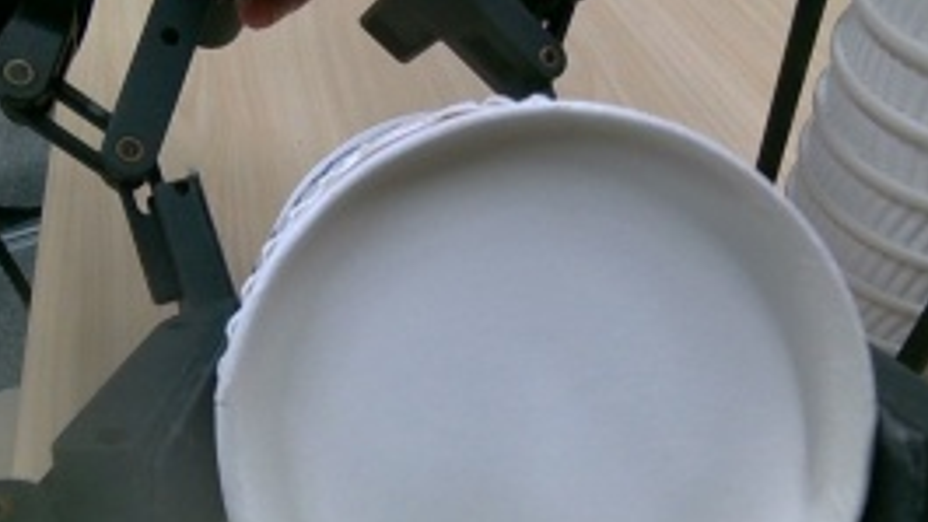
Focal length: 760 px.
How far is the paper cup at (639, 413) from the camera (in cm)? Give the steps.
Actual span ≈ 6.3 cm
Opposite edges: (218, 413), (870, 413)
Apparent span = 870 − 218 = 652 px
Distance from the camera = focal length × actual span / apparent span = 760 × 6.3 / 652 = 7.3 cm
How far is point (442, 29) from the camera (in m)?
0.18
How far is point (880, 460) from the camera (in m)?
0.07
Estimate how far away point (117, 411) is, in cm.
7.3
